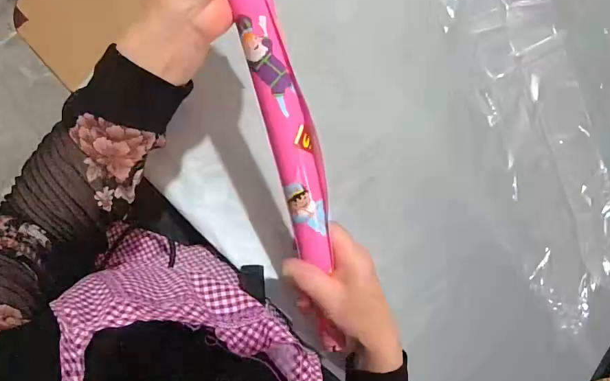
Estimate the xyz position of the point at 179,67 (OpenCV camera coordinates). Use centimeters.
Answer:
(-8.3, -8.3, 26.8)

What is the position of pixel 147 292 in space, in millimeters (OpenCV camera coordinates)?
(-102, 69, 262)

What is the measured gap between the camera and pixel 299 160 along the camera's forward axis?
32.1 cm

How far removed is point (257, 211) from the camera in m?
0.444

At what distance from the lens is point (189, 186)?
0.431 metres

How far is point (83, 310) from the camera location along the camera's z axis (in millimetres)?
216

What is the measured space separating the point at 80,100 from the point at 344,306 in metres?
0.275

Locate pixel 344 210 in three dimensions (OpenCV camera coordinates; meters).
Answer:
(0.045, 0.022, 0.479)

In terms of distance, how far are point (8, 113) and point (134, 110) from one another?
31.34 inches

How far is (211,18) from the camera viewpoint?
0.259 m

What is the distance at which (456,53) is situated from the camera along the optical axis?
18.89 inches

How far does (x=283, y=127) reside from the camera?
0.303 metres

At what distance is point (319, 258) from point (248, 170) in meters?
0.130

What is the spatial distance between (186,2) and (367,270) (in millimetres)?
266

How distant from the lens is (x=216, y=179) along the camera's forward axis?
1.416ft

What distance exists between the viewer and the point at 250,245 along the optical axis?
44.1 centimetres

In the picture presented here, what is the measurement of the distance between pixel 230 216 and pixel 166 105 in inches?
6.98
